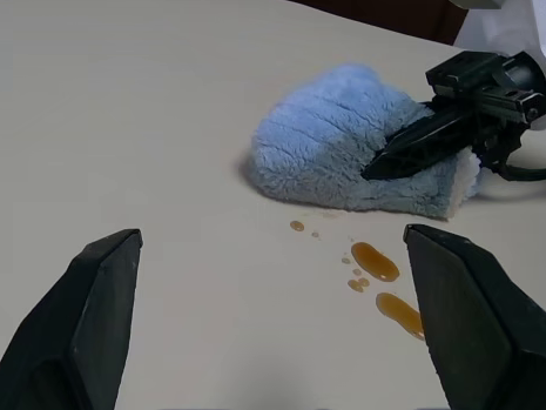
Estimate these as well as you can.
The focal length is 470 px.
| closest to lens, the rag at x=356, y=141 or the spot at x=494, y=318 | spot at x=494, y=318 |
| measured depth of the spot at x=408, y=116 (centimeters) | 32.3 |
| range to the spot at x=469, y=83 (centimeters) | 31.6 |
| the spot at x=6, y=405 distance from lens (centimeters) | 6.3 |
